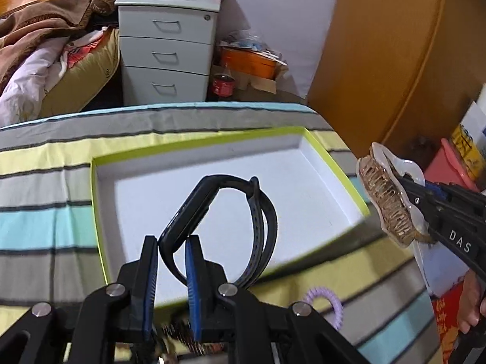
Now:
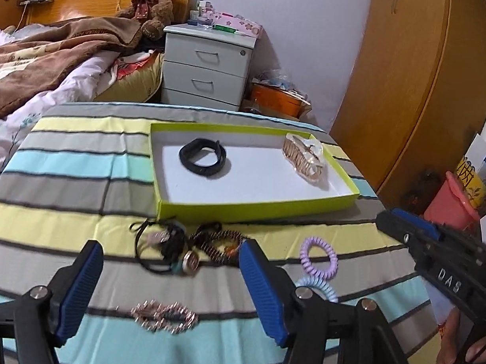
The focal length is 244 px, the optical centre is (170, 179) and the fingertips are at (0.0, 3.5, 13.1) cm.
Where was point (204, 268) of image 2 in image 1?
[184, 362]
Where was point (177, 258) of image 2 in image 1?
out of view
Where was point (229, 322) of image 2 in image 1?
out of view
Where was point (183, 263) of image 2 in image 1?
out of view
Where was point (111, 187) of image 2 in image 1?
[57, 263]
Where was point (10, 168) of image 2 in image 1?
out of view
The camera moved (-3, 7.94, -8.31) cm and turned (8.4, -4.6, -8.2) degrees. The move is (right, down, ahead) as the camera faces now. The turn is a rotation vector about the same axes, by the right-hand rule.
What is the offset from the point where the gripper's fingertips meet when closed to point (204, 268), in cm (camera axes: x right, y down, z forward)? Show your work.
Same point in image 1: (184, 362)
Lens distortion: too large to triangulate
Depth ≈ 20.6 cm
Right of the camera ≈ 3.0 cm
Down from the camera ≈ 7.9 cm
Offset = (right, down, depth) - fingertips = (3.0, 7.9, 20.6) - (0.0, 3.5, 13.1) = (3.0, 4.4, 7.5) cm
Between the fingers? no
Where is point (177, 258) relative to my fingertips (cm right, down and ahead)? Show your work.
Same point in image 1: out of view, so can't triangulate
Depth ≈ 19.9 cm
Right of the camera ≈ 0.6 cm
Down from the camera ≈ 6.6 cm
Offset = (right, down, depth) - fingertips = (0.6, 6.6, 19.9) - (0.0, 3.5, 13.1) = (0.6, 3.1, 6.8) cm
Between the fingers? no
